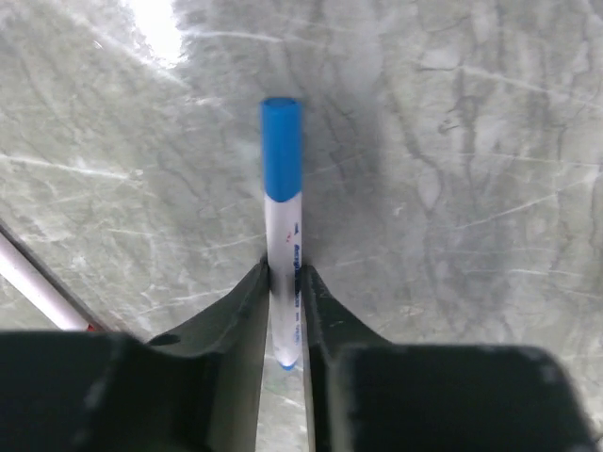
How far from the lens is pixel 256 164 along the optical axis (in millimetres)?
124

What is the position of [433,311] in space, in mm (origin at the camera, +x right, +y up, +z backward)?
(60, -37, -164)

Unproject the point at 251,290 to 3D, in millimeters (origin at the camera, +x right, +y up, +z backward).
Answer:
(-15, -19, -111)

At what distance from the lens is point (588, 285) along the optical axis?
0.155 meters

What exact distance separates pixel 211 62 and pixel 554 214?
13.0cm

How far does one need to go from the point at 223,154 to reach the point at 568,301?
15.8 centimetres

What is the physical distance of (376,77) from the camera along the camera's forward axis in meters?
0.108

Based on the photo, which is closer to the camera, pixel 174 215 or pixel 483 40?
pixel 483 40

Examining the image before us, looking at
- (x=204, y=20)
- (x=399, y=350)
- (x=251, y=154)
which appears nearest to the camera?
(x=399, y=350)

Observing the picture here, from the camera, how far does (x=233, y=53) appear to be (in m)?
0.105

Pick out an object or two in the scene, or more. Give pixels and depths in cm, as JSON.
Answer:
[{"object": "white marker pen", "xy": [285, 235], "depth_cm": 13.0}]

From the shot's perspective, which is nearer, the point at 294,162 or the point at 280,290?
the point at 294,162

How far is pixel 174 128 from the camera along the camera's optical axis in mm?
118

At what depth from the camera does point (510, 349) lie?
3.5 centimetres

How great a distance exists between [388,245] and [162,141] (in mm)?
90

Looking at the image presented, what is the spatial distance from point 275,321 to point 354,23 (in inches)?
4.55

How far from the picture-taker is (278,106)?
0.347ft

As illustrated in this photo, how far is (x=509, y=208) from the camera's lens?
5.23 inches
